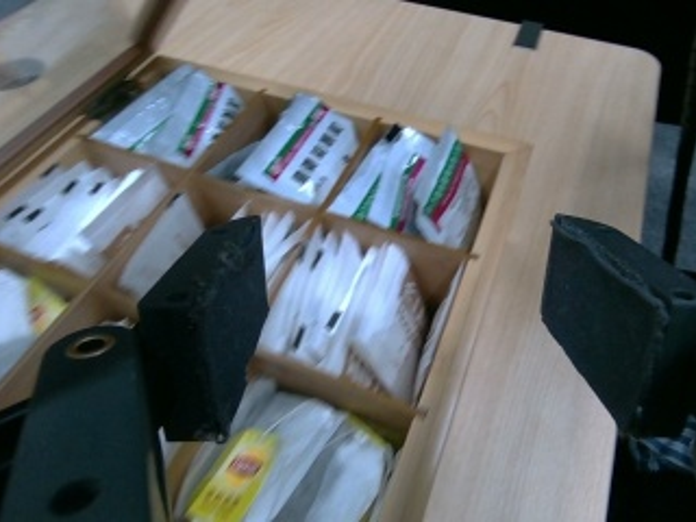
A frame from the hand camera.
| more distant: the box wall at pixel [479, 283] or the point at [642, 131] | the point at [642, 131] |
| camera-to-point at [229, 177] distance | 9.8 in |
